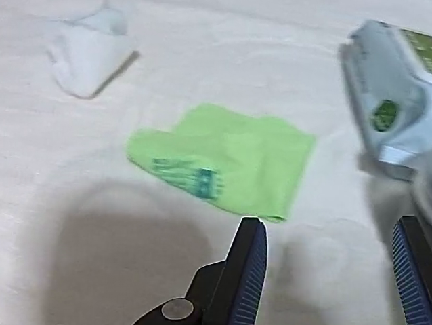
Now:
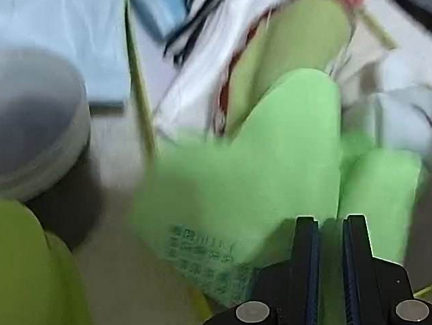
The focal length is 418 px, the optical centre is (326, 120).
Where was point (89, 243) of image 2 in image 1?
out of view
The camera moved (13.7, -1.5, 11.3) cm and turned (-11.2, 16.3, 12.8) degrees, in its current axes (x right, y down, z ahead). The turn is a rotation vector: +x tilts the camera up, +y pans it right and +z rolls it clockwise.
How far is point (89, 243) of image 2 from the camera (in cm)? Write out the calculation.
In image 1: out of view, so can't triangulate
Depth by eye ≈ 15.0 cm
